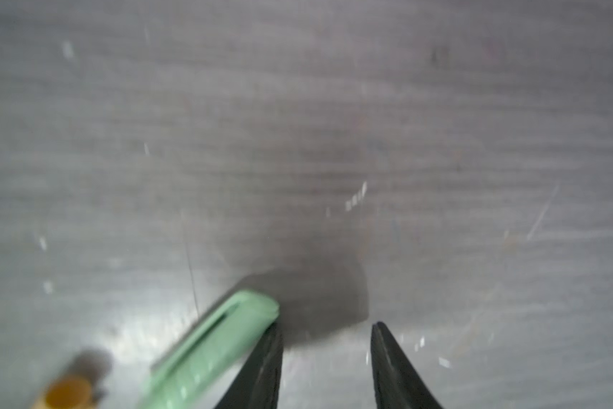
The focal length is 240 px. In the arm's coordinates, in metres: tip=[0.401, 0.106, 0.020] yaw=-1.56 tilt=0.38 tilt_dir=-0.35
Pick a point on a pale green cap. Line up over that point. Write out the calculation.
Pale green cap: pixel (219, 336)
Where the gripper would land: (323, 323)
Error right in the image ≈ -0.040 m
Error up in the image ≈ 0.002 m
Image right, in the arm's axes = (cos(yaw), sin(yaw)) = (cos(-1.56), sin(-1.56)) = (0.011, -1.000)
Image up, in the arm's axes = (-sin(yaw), cos(yaw)) = (1.000, 0.011)
Move = error right · image right + error up · image up = -0.040 · (0.011, -1.000) + 0.002 · (1.000, 0.011) = (0.002, 0.040) m
New position = tip + move = (0.401, 0.106) + (0.002, 0.040) = (0.403, 0.146) m
Length of the move = √(0.002² + 0.040²) = 0.040 m
Lined up already (within 0.02 m)? 0.040 ≥ 0.02, so no
